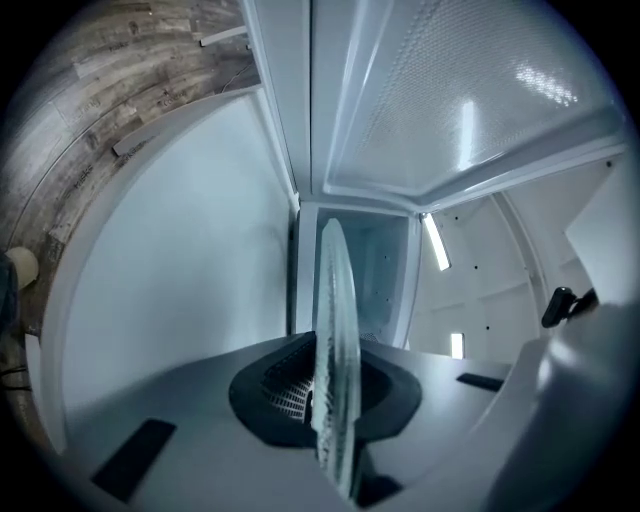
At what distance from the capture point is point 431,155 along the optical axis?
0.347 feet

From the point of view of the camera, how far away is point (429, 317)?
2.862 metres

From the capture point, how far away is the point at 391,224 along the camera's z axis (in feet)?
1.042

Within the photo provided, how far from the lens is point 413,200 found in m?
0.204

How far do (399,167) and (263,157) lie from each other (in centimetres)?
13.6

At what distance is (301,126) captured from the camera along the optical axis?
0.082m

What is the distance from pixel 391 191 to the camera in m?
0.195

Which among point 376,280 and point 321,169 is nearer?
point 321,169

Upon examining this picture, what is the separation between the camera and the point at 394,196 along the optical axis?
202 millimetres

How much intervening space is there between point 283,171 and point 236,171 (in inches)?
3.80

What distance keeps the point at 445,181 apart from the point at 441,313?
3.631 metres

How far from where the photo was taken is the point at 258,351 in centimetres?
7.4

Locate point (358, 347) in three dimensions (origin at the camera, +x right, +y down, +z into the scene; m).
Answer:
(0.021, 0.052, 0.076)

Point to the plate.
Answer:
[335,350]

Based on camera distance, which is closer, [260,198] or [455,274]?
[260,198]

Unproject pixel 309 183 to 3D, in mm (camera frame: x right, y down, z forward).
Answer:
(-14, -89, 173)

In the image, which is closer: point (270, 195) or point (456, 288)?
point (270, 195)

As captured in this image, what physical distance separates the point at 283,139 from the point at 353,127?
54 millimetres
